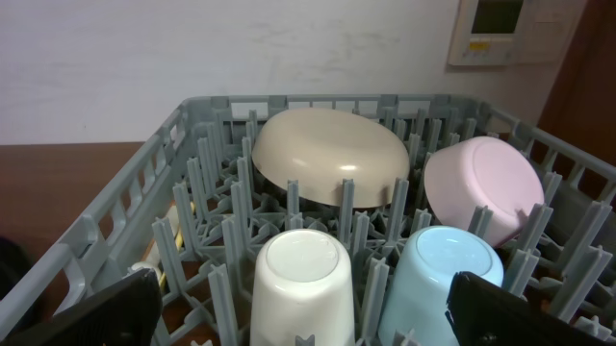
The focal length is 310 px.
Q: Find the distance between the surface at (197, 229) and the camera. In centimeters, please. Answer in a sentence.
A: The surface at (197, 229) sits about 35.1 cm away.
Q: Could you estimate how far the surface at (128, 182) is from the camera, in centimeters? Tell me briefly.
A: Approximately 29.5 cm.
Q: What's the straight distance from the surface at (351, 21) over to the surface at (440, 215), in centimeters? Answer in a sentence.
A: I get 38.4 cm.
Q: Looking at this photo, what's the depth of the surface at (351, 21), in centimeters? Answer in a sentence.
A: I'd say 53.7 cm.
Q: How far does the surface at (544, 79) lie from the point of view of this shot, in centimeters? Tell me briefly.
A: Estimated at 61.8 cm.
Q: Does the gap between the lens and the surface at (440, 215) exceed 20 cm?
A: Yes.
